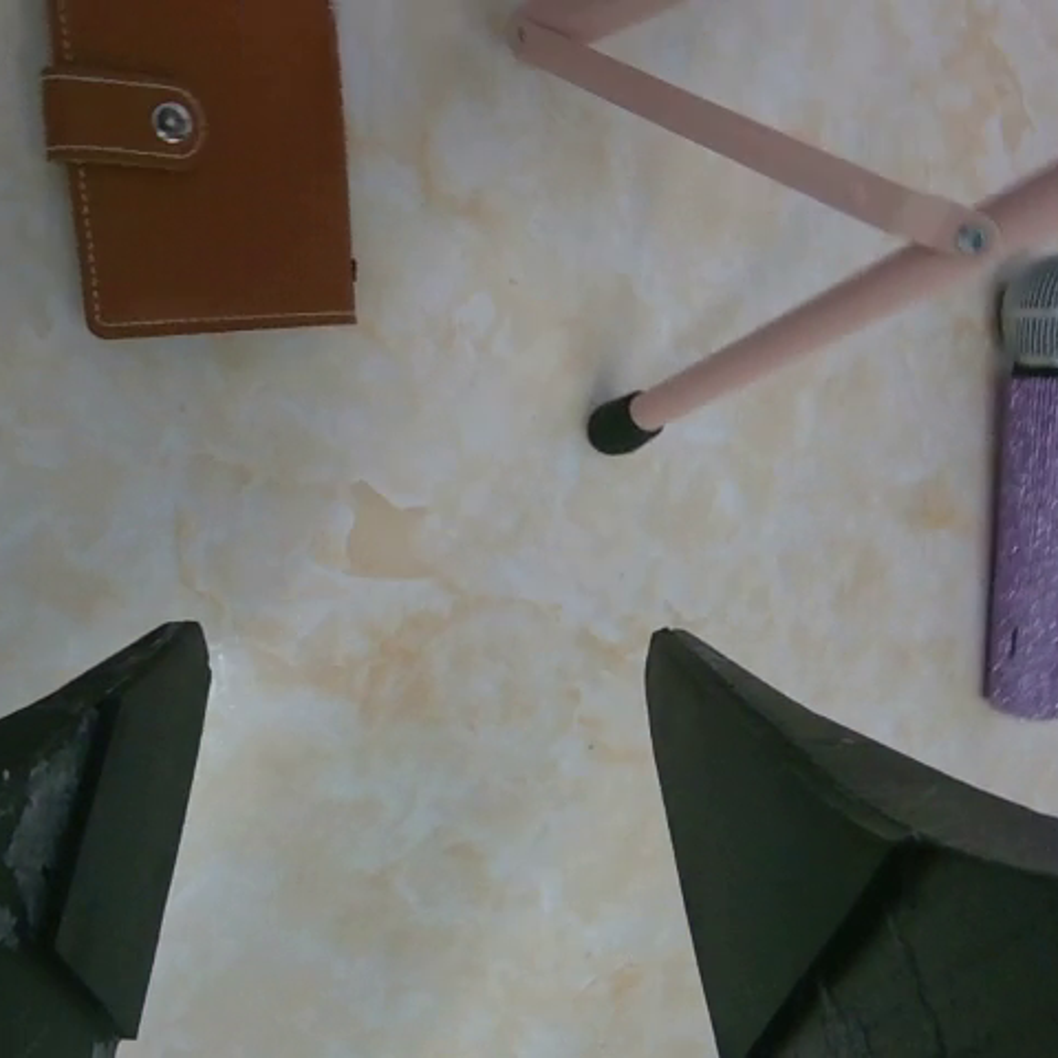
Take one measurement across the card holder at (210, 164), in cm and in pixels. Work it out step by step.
True size: about 7.6 cm
Edge pixels: (70, 170), (345, 153)
Size in pixels = sqrt((345 - 70)^2 + (170 - 153)^2) = 276 px
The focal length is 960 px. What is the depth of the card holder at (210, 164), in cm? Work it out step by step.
Distance from the camera = focal length * true size / size in pixels = 960 * 7.6 / 276 = 26.4 cm
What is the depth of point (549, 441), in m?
0.34
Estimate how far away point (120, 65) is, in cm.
23.4
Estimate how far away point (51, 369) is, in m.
0.25
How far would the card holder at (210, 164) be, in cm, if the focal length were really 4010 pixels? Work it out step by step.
Distance from the camera = focal length * true size / size in pixels = 4010 * 7.6 / 276 = 110.4 cm
